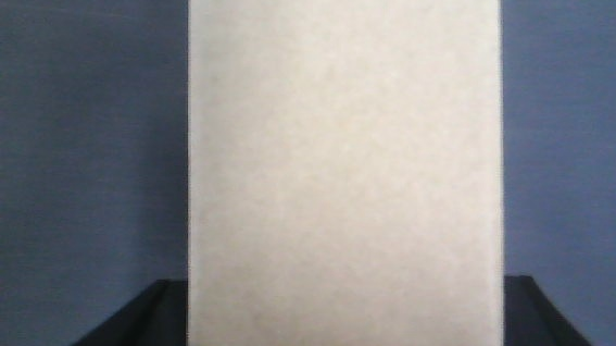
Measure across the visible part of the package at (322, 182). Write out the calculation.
Physical span ≈ 5.3 cm
Opposite edges: (189, 182), (502, 182)
Span in pixels = 502 − 189 = 313 px
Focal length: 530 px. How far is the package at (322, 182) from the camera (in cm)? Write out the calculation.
Depth = focal length × physical span ÷ span in pixels = 530 × 5.3 ÷ 313 = 9.0 cm
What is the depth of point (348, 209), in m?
0.089
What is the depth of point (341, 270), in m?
0.087
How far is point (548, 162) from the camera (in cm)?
29.1
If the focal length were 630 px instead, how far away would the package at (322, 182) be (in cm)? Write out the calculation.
Depth = focal length × physical span ÷ span in pixels = 630 × 5.3 ÷ 313 = 10.7 cm
